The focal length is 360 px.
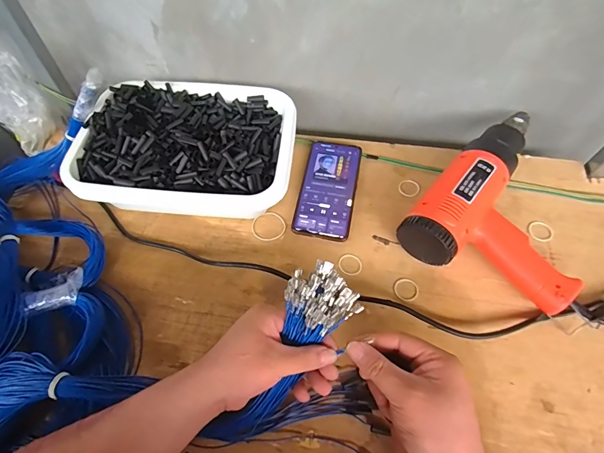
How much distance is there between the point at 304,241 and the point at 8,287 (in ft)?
1.18

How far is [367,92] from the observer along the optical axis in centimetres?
59.1

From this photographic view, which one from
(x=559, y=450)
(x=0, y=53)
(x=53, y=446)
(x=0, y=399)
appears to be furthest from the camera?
(x=0, y=53)

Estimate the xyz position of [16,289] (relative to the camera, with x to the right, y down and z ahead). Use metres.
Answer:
(-0.334, 0.074, 0.391)

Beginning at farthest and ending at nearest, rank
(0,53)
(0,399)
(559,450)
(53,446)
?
(0,53), (559,450), (0,399), (53,446)

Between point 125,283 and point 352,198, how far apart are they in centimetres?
33.0

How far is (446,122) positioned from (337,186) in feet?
0.76

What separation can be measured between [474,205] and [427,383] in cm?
22.9

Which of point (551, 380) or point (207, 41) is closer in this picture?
point (551, 380)

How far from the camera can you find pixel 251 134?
0.50 m

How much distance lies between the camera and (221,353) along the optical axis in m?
0.34

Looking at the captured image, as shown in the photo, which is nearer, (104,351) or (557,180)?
(104,351)

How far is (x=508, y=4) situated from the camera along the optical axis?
1.536 feet

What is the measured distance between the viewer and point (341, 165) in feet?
1.79

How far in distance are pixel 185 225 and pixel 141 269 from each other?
0.08 metres

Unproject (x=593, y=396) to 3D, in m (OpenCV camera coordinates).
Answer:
(0.301, 0.177, 0.406)

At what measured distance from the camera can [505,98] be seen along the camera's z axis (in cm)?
56.5

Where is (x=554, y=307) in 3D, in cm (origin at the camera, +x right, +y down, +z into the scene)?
(27.0, 8.7, 41.7)

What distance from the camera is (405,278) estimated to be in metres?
0.47

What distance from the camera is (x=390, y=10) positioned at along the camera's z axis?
1.615 ft

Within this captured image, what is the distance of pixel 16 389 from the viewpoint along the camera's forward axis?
34.1 cm

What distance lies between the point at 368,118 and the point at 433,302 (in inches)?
12.98

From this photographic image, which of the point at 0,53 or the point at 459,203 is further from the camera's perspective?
the point at 0,53
